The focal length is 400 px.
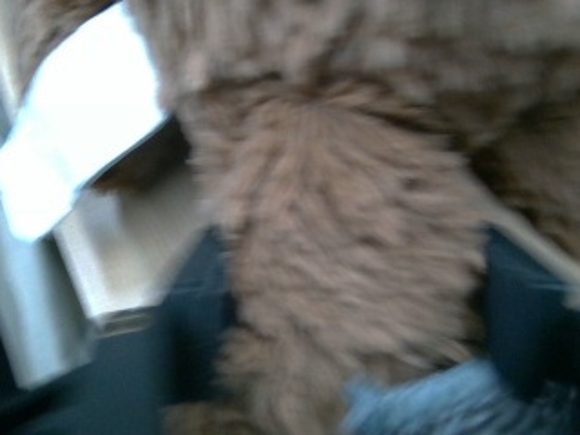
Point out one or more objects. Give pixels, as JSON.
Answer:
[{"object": "furry limb", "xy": [336, 263]}]

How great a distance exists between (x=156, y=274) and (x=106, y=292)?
1.9cm

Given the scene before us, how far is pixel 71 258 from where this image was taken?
152 mm

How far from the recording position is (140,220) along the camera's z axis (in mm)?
156

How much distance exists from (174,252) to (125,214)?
0.03m

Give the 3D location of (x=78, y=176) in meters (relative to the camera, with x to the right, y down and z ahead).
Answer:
(-0.058, -0.011, 0.112)

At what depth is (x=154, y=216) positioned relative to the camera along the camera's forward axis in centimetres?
15.6

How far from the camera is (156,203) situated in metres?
0.16

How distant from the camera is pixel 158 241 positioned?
0.495 feet

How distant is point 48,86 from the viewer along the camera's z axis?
0.12 meters

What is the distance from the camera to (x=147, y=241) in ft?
0.50

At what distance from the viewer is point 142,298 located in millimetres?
137

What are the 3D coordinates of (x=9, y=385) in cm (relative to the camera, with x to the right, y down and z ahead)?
(-12.4, 7.5, 18.2)
